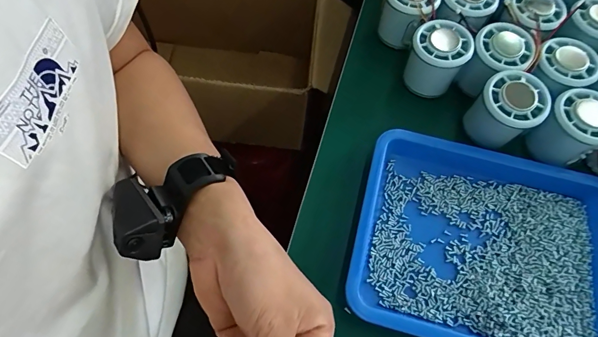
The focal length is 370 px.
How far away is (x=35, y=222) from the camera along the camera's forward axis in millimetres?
194

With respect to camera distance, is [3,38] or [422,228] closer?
[3,38]

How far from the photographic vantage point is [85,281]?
10.17 inches

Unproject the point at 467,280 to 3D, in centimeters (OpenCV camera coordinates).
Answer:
(14.2, 9.4, 31.2)

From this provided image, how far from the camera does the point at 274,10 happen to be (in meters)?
0.66

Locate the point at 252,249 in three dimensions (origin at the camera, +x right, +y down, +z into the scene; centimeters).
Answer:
(-3.0, 5.1, 23.4)

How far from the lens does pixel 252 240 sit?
238 millimetres

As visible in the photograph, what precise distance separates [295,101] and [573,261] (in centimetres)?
34.8

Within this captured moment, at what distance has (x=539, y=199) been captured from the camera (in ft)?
1.12

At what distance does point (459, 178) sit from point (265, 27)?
0.48m

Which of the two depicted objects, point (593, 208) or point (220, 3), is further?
point (220, 3)

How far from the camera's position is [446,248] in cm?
32.6

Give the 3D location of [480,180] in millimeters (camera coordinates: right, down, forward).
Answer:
(173, 11, 352)

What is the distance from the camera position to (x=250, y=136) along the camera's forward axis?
0.56m

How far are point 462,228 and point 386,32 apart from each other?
0.23m

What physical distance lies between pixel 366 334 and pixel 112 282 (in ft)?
0.69

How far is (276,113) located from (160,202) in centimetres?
28.5

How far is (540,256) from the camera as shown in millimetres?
318

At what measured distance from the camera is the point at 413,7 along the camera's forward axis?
1.230ft

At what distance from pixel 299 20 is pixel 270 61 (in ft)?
0.37

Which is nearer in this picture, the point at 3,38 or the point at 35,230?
the point at 3,38

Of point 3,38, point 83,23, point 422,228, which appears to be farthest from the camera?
point 422,228

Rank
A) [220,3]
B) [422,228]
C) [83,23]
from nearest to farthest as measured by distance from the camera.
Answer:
[83,23]
[422,228]
[220,3]
